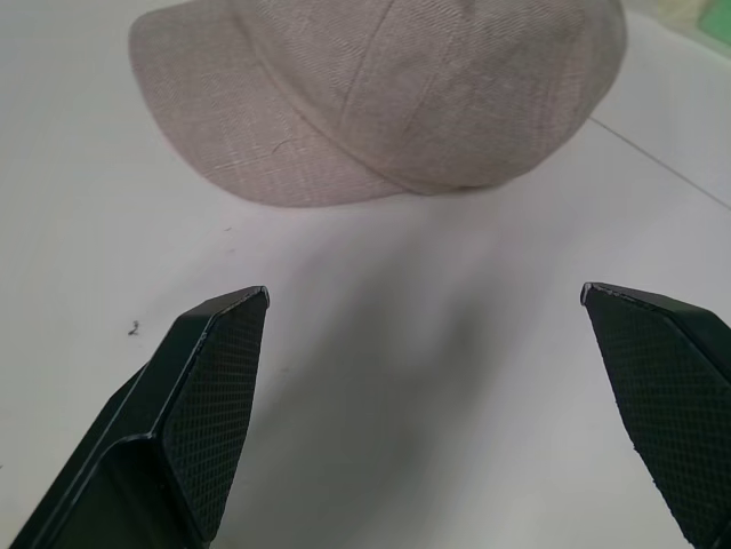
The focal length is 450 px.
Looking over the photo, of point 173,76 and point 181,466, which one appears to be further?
point 173,76

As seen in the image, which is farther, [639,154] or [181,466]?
[639,154]

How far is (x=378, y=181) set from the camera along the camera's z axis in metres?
0.191

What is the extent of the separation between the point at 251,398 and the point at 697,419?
0.076 meters

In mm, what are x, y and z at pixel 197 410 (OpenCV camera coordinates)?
(-24, 20, 66)

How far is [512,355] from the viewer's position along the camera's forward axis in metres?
0.183

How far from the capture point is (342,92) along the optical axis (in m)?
0.162

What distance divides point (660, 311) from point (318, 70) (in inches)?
5.34

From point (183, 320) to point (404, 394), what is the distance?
0.115 metres

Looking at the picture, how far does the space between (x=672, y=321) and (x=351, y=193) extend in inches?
5.49

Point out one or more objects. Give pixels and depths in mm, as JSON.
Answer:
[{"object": "cap", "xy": [377, 86], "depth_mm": 155}]

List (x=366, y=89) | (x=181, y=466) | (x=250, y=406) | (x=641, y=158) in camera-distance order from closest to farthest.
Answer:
1. (x=181, y=466)
2. (x=250, y=406)
3. (x=366, y=89)
4. (x=641, y=158)

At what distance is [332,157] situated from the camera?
0.191 meters

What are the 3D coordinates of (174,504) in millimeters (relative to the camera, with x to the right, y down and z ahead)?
(-26, 32, 62)

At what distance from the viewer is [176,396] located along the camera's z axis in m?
0.061

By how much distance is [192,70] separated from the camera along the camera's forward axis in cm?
20.1

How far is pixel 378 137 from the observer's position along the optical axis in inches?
6.64

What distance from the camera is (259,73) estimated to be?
7.76 inches
